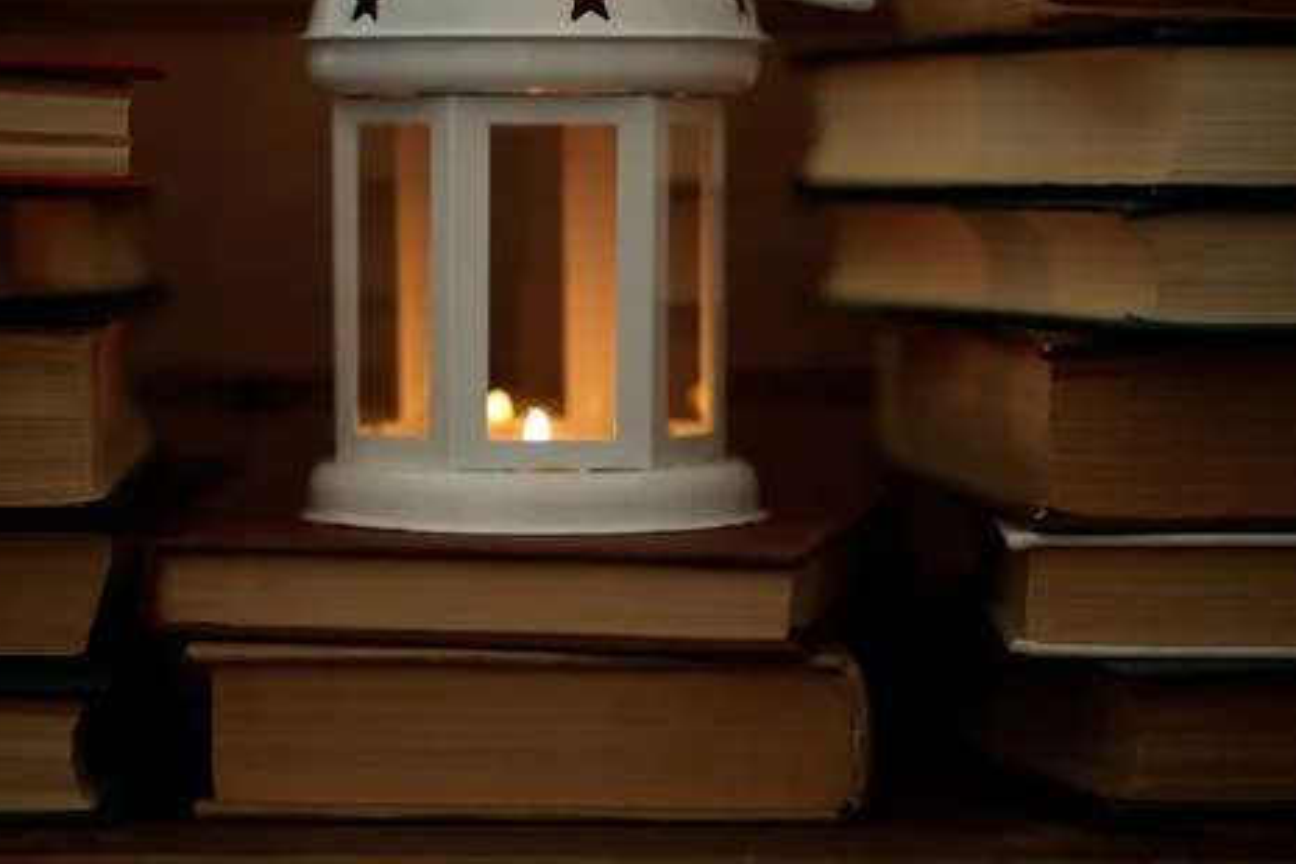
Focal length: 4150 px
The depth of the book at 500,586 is 117.7 cm.
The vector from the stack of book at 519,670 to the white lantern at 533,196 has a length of 14.2 cm.
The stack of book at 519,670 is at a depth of 117.7 cm.
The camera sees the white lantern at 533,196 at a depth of 122.0 cm.
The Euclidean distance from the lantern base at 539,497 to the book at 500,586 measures 4.1 cm.
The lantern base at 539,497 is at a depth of 120.8 cm.
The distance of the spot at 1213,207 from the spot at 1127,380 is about 5.6 cm.
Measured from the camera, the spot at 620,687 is 117.8 cm away.
